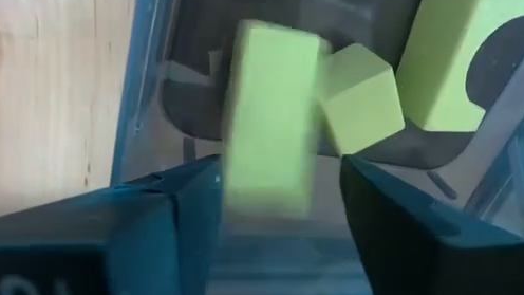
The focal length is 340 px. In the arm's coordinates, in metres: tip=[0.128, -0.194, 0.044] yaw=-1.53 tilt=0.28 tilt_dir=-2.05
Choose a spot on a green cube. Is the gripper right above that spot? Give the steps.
Green cube: pixel (363, 111)
Where the gripper would land: (275, 156)
Offset right in the image ~ 0.037 m
Offset up in the image ~ 0.007 m
Image right, in the arm's axes = (cos(yaw), sin(yaw)) = (cos(-1.53), sin(-1.53)) = (0.041, -0.999)
Image up, in the arm's axes = (-sin(yaw), cos(yaw)) = (0.999, 0.041)
Move = offset right * image right + offset up * image up = 0.037 * (0.041, -0.999) + 0.007 * (0.999, 0.041) = (0.009, -0.037) m
New position = tip + move = (0.128, -0.194) + (0.009, -0.037) = (0.137, -0.231) m
Length of the move = sqrt(0.009**2 + (-0.037)**2) = 0.038 m
Lined up (within 0.02 m)? 0.038 >= 0.02, so no
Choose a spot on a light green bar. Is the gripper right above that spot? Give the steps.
Light green bar: pixel (272, 120)
Where the gripper would land: (275, 156)
Offset right in the image ~ -0.001 m
Offset up in the image ~ 0.012 m
Image right, in the arm's axes = (cos(yaw), sin(yaw)) = (cos(-1.53), sin(-1.53)) = (0.041, -0.999)
Image up, in the arm's axes = (-sin(yaw), cos(yaw)) = (0.999, 0.041)
Move = offset right * image right + offset up * image up = -0.001 * (0.041, -0.999) + 0.012 * (0.999, 0.041) = (0.012, 0.001) m
New position = tip + move = (0.128, -0.194) + (0.012, 0.001) = (0.140, -0.193) m
Length of the move = sqrt(0.012**2 + 0.001**2) = 0.012 m
Lined up (within 0.02 m)? 0.012 < 0.02, so yes
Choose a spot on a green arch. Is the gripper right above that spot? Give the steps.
Green arch: pixel (469, 52)
Where the gripper would land: (275, 156)
Offset right in the image ~ 0.075 m
Offset up in the image ~ 0.029 m
Image right, in the arm's axes = (cos(yaw), sin(yaw)) = (cos(-1.53), sin(-1.53)) = (0.041, -0.999)
Image up, in the arm's axes = (-sin(yaw), cos(yaw)) = (0.999, 0.041)
Move = offset right * image right + offset up * image up = 0.075 * (0.041, -0.999) + 0.029 * (0.999, 0.041) = (0.032, -0.074) m
New position = tip + move = (0.128, -0.194) + (0.032, -0.074) = (0.160, -0.268) m
Length of the move = sqrt(0.032**2 + (-0.074)**2) = 0.081 m
Lined up (within 0.02 m)? 0.081 >= 0.02, so no
